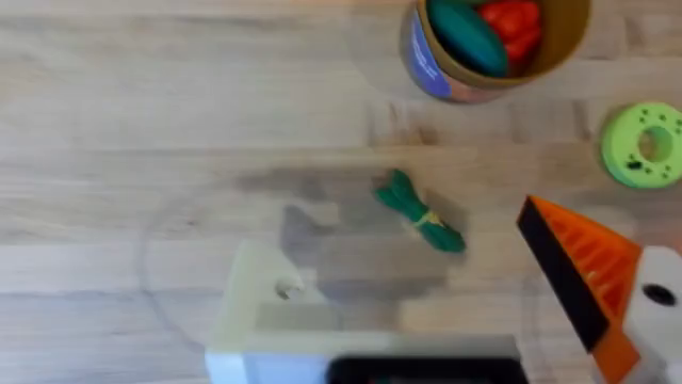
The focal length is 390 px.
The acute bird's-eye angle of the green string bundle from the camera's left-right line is 46°.
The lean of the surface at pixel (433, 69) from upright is 6°.
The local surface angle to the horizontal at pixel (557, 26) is 85°.
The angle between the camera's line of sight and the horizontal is 86°.
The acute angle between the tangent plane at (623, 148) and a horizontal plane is 9°.
